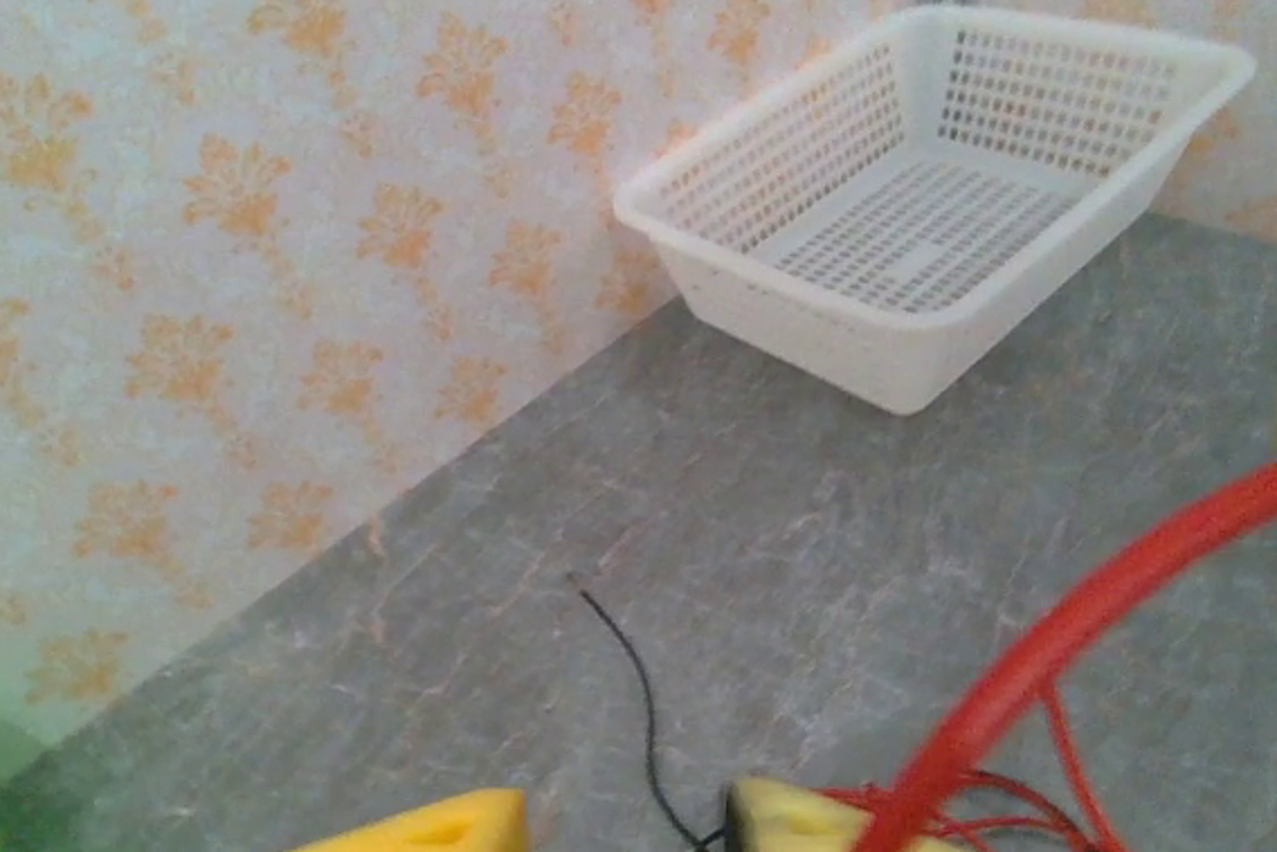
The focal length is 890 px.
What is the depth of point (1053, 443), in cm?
50.4
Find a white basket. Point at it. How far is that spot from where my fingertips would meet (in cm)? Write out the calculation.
Where the fingertips would meet: pixel (616, 828), depth ≈ 9.4 cm
White basket: pixel (868, 223), depth ≈ 67.5 cm
Forward = object depth - fingertip depth = 67.5 - 9.4 = 58.1 cm
Right of the fingertips ≈ 20.1 cm
Down from the fingertips ≈ -24.7 cm
Straight-line distance = √(forward² + right² + down²) = √(58.1² + 20.1² + (-24.7)²) = 66.3 cm
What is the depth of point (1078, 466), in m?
0.491
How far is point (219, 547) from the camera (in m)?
0.525
